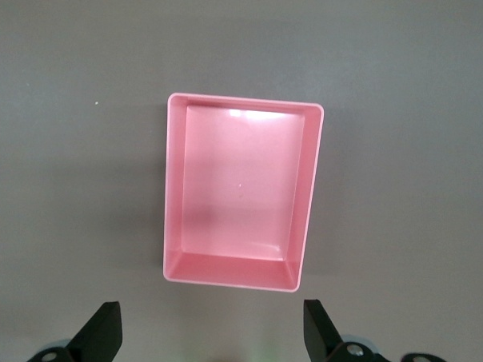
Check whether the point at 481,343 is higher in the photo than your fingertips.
no
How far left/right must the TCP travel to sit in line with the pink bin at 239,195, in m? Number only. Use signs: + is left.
-0.03
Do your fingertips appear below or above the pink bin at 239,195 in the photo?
below
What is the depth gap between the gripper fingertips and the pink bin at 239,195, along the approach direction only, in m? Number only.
0.45
